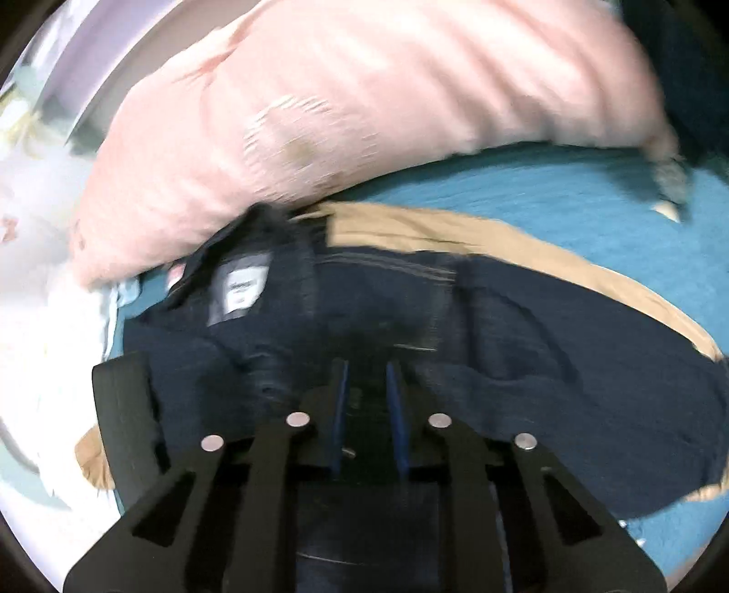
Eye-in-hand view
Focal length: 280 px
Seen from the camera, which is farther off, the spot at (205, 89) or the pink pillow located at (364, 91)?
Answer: the spot at (205, 89)
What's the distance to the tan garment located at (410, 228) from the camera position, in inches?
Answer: 9.9in
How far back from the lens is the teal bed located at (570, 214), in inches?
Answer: 8.7in
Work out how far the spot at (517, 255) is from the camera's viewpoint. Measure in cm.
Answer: 20.3cm
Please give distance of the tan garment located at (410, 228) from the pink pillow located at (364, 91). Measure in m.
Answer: 0.129m
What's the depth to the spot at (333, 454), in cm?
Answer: 7.0cm
